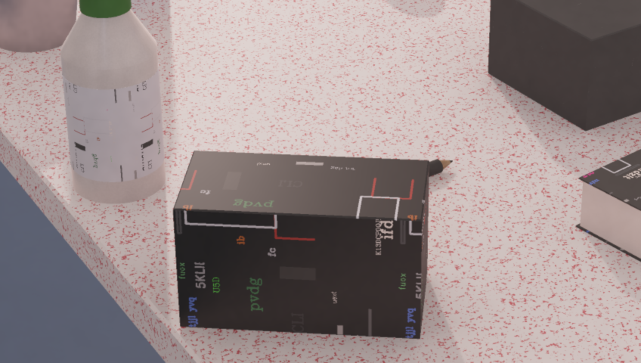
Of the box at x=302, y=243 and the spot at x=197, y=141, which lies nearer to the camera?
box at x=302, y=243
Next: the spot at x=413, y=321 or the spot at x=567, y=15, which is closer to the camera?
spot at x=413, y=321
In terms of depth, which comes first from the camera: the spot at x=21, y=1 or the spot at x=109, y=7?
spot at x=109, y=7
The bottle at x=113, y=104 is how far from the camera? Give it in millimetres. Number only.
1052
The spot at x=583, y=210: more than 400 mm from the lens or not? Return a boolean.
true
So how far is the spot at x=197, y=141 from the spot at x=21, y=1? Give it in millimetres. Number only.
183
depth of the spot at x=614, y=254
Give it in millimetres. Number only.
1027
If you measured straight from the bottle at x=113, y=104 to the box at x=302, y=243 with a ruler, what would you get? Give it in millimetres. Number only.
178
